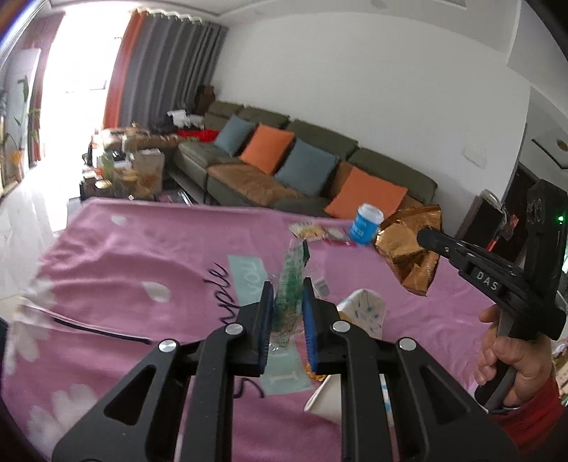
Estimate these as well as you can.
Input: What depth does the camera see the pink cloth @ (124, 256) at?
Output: about 21.9 centimeters
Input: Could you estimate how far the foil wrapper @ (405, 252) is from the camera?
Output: about 19.6 centimeters
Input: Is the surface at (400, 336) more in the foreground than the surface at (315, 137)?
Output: yes
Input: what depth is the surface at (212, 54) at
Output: about 274.7 centimeters
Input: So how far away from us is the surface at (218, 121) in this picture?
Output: about 245.7 centimeters
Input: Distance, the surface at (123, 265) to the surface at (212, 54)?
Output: about 418.2 centimeters
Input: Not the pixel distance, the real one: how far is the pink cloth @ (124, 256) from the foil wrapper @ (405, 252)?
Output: about 32.4 centimeters
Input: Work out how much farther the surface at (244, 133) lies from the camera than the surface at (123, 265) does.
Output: about 182.7 centimeters
